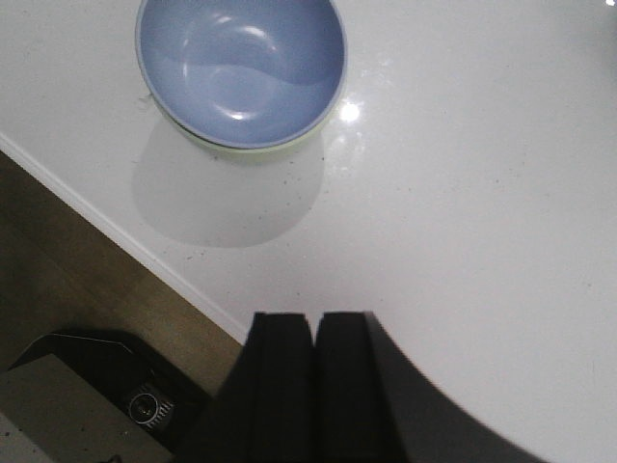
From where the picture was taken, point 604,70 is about 41.4cm away.
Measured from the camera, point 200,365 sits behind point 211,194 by 65.1cm.
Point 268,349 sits 9.7cm from the camera.
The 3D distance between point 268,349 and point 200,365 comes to 97.2cm.
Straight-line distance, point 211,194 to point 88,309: 80.7cm.
